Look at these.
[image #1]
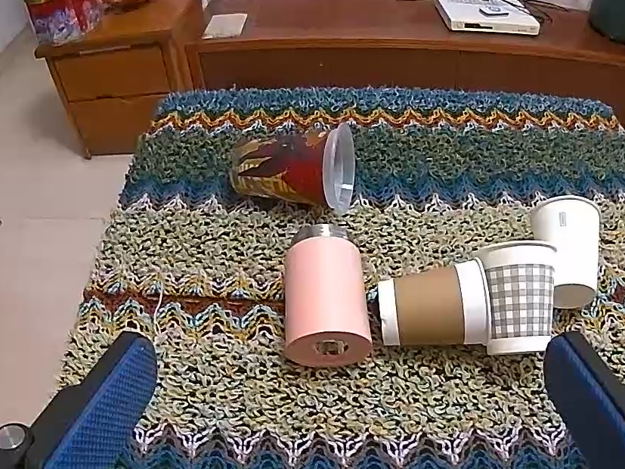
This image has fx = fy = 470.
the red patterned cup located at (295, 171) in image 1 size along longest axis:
134 mm
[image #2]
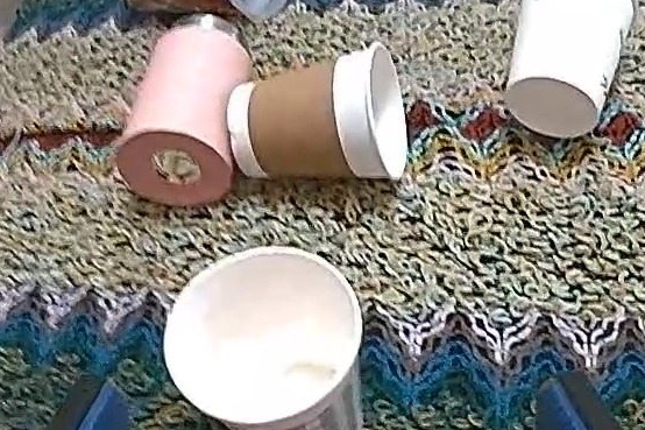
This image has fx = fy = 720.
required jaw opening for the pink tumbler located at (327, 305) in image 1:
61 mm
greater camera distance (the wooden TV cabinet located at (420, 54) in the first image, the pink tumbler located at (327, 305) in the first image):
the wooden TV cabinet
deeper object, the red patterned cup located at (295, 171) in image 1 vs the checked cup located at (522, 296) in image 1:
the red patterned cup
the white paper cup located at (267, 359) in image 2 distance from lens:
255 mm
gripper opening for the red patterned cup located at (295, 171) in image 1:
68 mm
